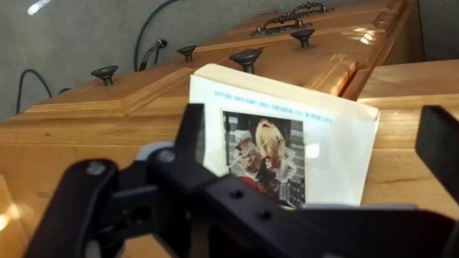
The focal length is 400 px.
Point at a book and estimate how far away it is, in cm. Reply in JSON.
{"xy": [337, 149], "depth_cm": 20.2}
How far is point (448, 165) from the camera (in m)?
0.137
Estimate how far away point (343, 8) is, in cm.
80.1
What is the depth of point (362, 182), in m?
0.203
